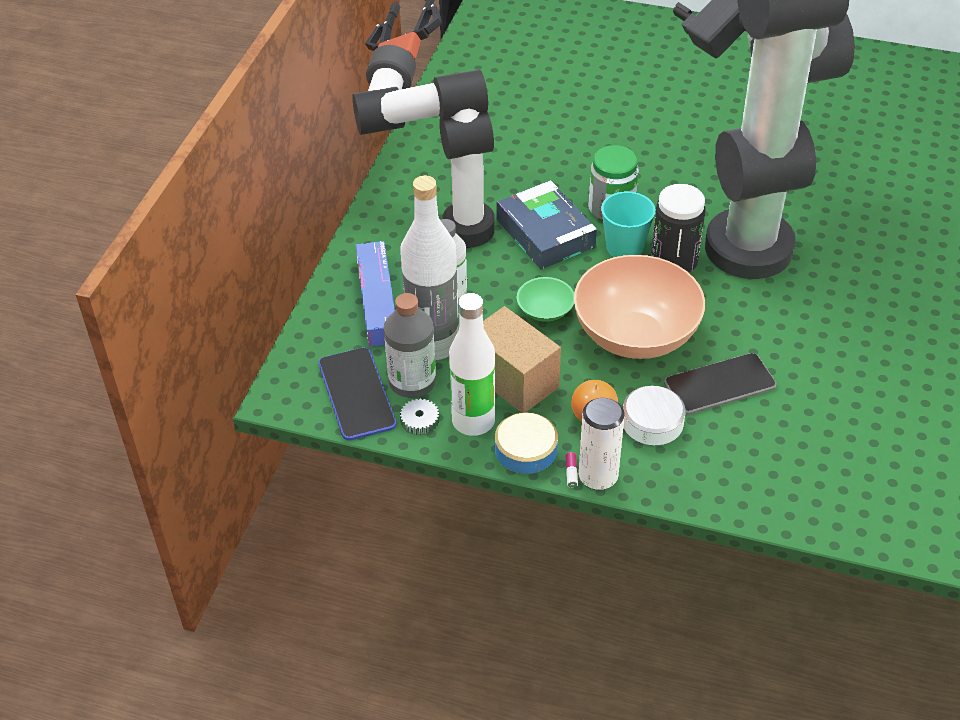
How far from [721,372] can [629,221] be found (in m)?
0.32

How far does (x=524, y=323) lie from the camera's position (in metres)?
1.91

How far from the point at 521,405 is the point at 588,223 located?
367mm

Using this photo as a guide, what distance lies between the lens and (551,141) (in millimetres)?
2317

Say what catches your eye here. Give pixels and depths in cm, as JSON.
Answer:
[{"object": "can", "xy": [653, 415], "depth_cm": 186.2}, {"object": "gear", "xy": [419, 416], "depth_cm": 191.1}]

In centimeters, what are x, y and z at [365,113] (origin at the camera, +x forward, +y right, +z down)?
(204.2, -17.0, -36.7)

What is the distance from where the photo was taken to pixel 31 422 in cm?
273.3

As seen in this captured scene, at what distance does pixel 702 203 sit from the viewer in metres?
2.01

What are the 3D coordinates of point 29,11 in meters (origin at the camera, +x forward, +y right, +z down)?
(3.712, -1.219, -0.943)

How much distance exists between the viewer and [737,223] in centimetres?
205.7

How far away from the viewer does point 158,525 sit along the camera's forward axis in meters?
2.17

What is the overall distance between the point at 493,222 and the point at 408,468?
0.46 metres

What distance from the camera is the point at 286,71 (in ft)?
7.48

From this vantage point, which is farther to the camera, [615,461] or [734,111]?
[734,111]

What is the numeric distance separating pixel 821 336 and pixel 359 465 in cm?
100.4

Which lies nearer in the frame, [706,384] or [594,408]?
[594,408]

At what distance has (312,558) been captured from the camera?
250.6 cm

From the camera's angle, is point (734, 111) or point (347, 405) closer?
point (347, 405)
